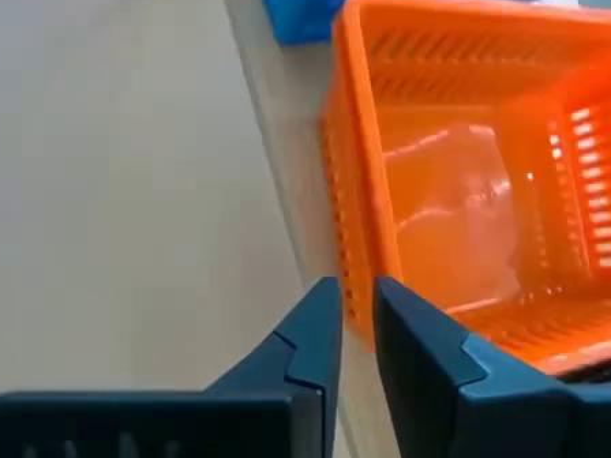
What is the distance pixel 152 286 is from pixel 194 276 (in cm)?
2.8

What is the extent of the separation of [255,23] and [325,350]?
325mm

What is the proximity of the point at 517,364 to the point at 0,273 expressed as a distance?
29.7cm

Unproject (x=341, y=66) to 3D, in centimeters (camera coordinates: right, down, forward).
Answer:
(2.0, -9.1, 24.5)

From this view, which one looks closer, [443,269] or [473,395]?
[473,395]

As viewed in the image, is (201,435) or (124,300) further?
(124,300)

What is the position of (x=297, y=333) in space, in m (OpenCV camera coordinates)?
(-0.001, 0.017, 0.074)

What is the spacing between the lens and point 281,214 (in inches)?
12.91

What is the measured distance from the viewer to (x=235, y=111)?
32.7 cm

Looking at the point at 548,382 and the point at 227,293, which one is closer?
the point at 548,382

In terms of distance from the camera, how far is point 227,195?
1.043ft

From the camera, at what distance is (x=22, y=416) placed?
1.35 inches

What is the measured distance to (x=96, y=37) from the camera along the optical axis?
30.3 cm

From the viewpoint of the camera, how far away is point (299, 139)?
33.9 cm

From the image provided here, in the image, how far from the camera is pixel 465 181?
363 mm

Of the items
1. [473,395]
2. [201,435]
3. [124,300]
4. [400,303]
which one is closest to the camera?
[201,435]

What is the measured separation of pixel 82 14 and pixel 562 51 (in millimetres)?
339

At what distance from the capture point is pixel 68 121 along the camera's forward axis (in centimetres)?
29.2

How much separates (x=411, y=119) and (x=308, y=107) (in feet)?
0.274

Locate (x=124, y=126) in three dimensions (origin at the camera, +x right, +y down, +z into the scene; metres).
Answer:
(-0.121, -0.069, 0.302)

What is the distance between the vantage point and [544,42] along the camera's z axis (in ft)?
0.985

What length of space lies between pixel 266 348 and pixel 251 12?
329 millimetres

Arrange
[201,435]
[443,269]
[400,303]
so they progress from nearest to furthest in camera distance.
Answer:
[201,435]
[400,303]
[443,269]
